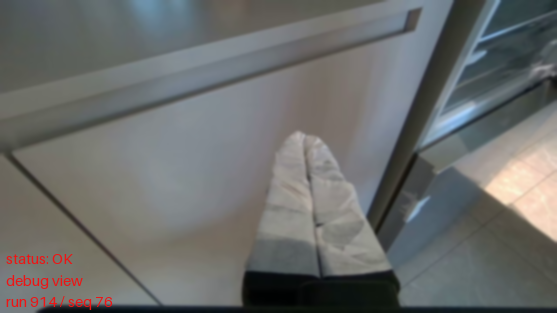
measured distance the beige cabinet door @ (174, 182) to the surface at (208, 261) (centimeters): 22.6
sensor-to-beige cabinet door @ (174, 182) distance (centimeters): 34.3
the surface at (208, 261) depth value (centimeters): 50.8
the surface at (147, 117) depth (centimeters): 27.2
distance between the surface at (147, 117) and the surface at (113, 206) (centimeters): 12.0
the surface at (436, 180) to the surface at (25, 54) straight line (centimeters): 68.4
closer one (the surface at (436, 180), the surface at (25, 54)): surface at (25, 54)
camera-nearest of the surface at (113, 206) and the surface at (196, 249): surface at (113, 206)
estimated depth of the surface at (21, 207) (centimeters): 26.5
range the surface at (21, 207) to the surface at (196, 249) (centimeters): 24.5
